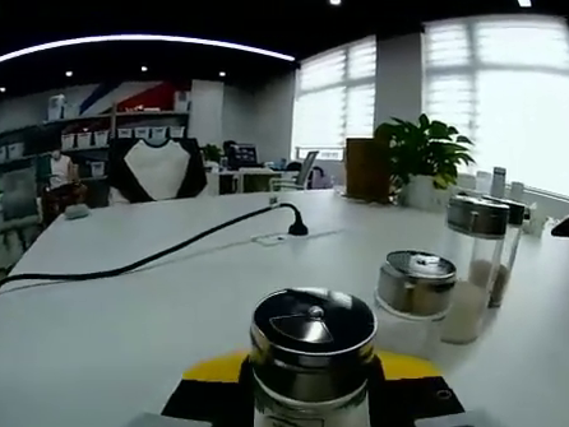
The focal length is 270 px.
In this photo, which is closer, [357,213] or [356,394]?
[356,394]

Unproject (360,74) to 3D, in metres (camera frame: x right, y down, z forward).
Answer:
(0.946, -1.864, 3.111)

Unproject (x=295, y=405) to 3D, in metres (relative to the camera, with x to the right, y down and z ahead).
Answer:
(0.002, 0.064, 0.072)

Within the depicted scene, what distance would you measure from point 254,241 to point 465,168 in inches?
97.62

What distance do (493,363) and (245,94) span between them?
19.477 ft

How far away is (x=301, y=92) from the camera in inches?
164.17

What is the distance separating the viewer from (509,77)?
5.121ft

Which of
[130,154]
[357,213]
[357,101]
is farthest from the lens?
[357,101]

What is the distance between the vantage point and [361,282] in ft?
0.993

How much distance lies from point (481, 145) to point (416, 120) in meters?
0.764

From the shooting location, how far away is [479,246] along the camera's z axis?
0.156 metres

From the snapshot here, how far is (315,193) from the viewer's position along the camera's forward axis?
3.856 feet

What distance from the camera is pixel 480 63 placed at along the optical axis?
5.840ft

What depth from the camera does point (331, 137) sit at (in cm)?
369.2

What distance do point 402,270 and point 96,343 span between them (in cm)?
23.3

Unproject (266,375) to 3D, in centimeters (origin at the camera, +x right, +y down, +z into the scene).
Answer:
(-0.7, 5.2, 7.6)

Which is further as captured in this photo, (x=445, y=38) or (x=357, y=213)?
(x=445, y=38)

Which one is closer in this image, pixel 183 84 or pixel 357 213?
pixel 357 213

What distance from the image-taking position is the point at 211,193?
2.748m

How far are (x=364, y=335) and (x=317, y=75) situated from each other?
4391 mm

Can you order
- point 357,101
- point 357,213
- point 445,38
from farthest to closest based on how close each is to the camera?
point 357,101 → point 445,38 → point 357,213

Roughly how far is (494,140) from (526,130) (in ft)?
1.155

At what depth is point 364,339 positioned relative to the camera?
7.4cm
